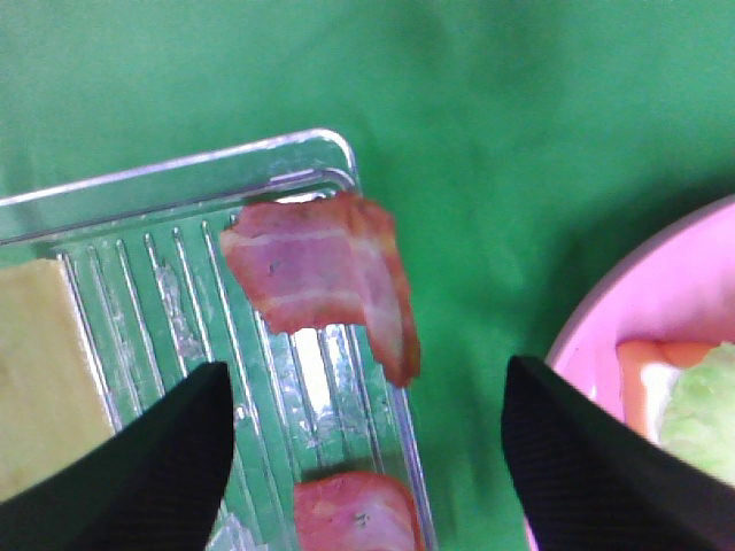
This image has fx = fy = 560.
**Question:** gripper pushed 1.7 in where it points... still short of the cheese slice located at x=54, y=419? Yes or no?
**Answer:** Yes

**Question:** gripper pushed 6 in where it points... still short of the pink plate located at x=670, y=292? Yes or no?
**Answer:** No

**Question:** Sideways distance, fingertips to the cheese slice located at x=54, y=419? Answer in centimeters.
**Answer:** 10.8 left

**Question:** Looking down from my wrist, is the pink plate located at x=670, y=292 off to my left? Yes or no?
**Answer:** No

